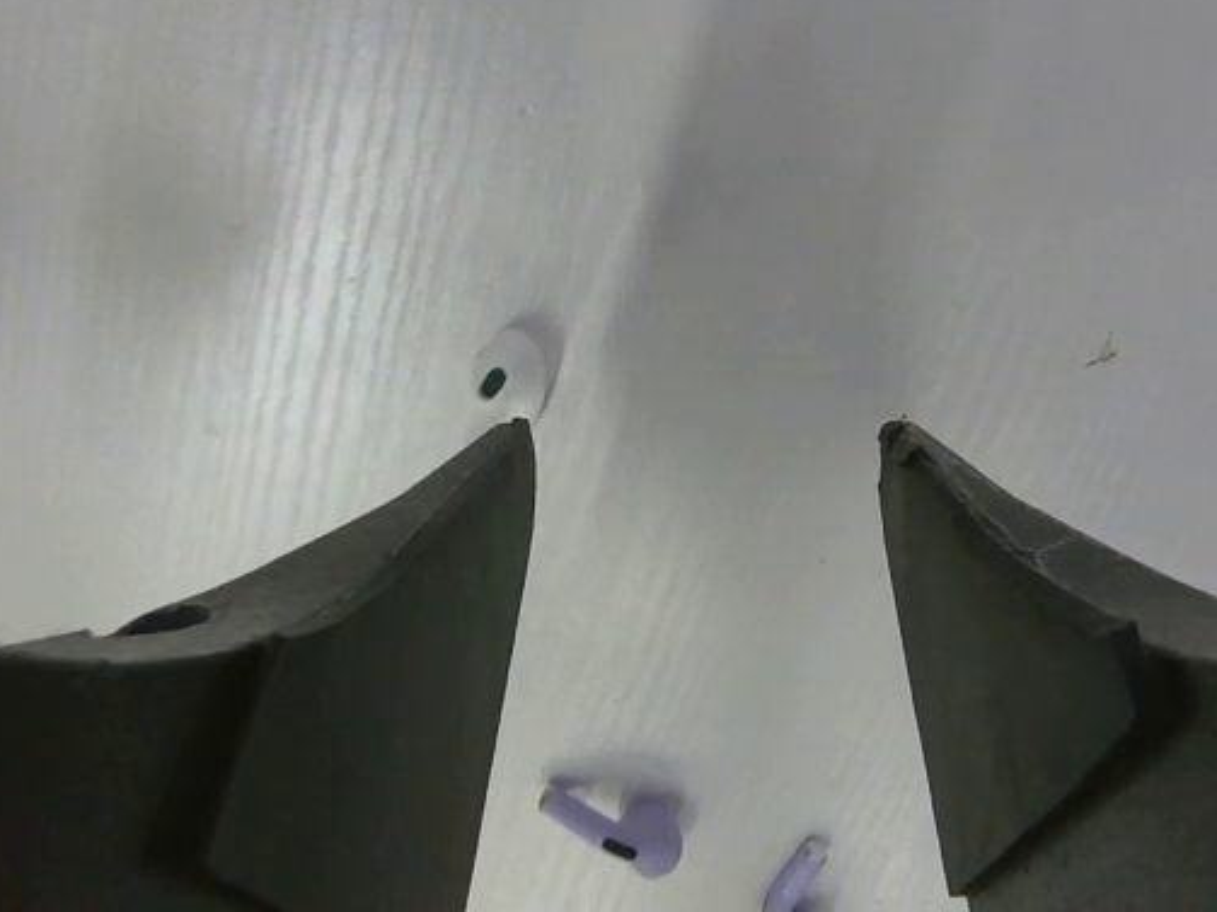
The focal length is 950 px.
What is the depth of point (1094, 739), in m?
0.067
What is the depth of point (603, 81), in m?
0.168
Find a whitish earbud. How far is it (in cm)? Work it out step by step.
Location: (647, 838)
Edge pixels: (566, 827), (682, 841)
Size in pixels = √((682 − 566)² + (841 − 827)²) = 117 px
True size ≈ 2.5 cm
Distance from the camera = focal length × true size / size in pixels = 950 × 2.5 / 117 = 20.3 cm
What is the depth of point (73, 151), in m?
0.166
